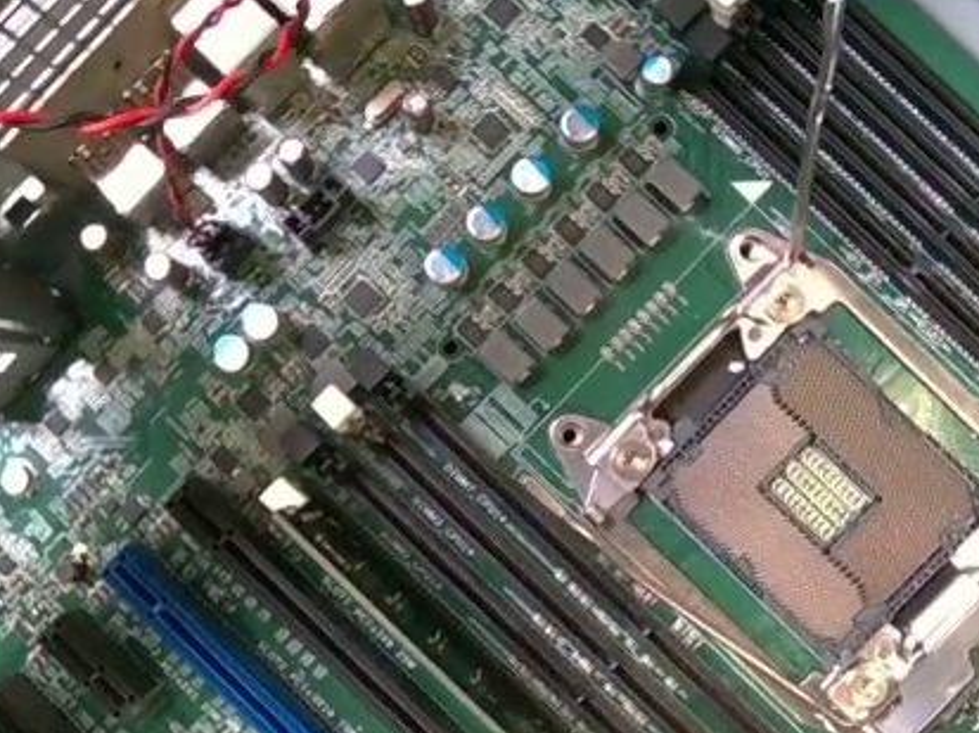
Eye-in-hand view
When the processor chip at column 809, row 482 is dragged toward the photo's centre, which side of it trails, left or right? right
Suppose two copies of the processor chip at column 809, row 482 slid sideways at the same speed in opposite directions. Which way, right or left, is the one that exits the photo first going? right
